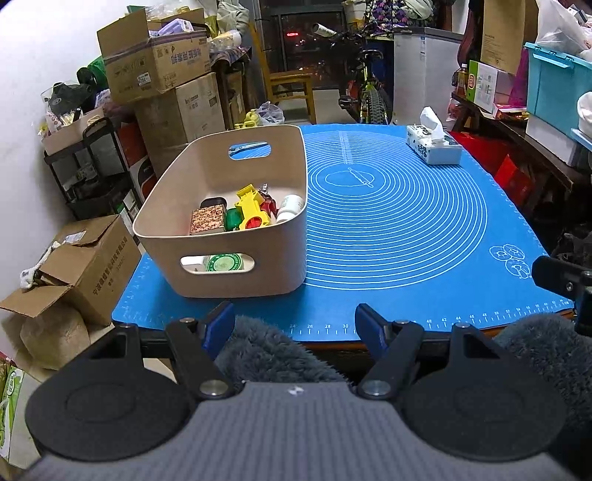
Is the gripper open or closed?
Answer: The gripper is open.
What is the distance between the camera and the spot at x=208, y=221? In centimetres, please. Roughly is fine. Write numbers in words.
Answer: thirty-nine centimetres
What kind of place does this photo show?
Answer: A cluttered indoor storage area
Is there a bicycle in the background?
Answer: Yes, there is.
